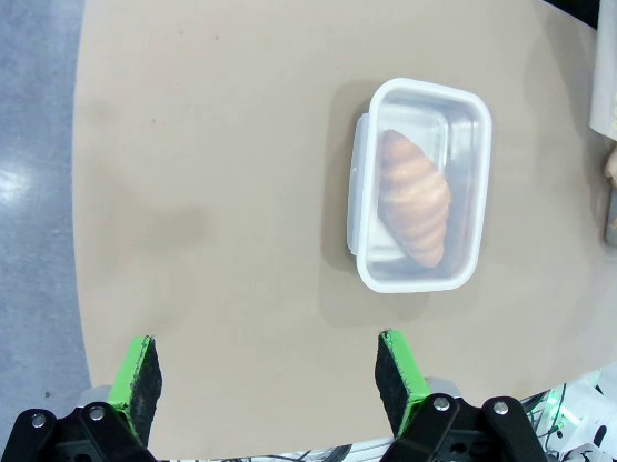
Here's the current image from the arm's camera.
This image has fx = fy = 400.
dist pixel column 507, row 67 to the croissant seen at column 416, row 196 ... 0.211 m
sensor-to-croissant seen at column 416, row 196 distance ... 0.423 m
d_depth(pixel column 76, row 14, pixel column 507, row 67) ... 0.592 m
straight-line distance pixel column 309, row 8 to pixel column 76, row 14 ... 1.110 m
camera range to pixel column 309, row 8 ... 0.360 m
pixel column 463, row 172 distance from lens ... 0.418 m
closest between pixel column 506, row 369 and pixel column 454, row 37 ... pixel column 454, row 37
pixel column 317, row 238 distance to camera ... 0.405 m
